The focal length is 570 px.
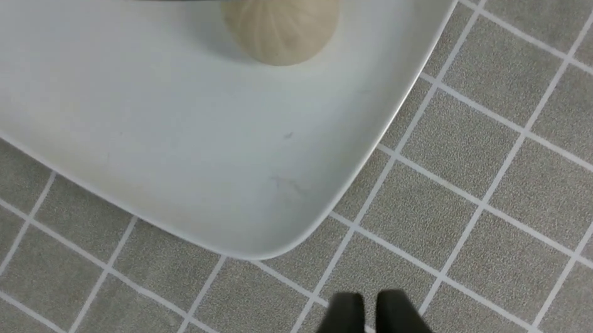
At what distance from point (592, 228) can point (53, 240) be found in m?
0.27

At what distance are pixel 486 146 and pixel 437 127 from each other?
25 mm

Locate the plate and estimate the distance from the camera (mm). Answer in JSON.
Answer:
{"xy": [180, 159], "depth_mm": 289}

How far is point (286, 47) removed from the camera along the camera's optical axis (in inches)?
10.04

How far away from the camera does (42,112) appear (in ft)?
0.98

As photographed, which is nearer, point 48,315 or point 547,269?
point 547,269

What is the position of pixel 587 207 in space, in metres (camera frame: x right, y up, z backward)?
(0.139, -0.020, -0.263)

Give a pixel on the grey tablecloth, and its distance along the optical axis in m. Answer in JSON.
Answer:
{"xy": [557, 202], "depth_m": 0.265}

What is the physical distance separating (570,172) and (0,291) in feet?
0.96

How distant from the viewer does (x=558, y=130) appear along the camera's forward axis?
0.880 ft

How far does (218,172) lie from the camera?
285 mm

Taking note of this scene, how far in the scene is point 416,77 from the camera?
10.29 inches

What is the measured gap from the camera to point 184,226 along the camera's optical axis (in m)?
0.28

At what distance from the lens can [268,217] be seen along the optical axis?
277 mm

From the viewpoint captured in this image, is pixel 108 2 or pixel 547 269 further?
pixel 108 2

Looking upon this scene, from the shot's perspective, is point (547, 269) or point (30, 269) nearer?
point (547, 269)

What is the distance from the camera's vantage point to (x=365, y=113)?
0.891ft

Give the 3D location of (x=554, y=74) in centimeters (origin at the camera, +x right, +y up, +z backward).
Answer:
(12.5, 4.5, -27.1)

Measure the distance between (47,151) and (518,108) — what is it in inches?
9.10
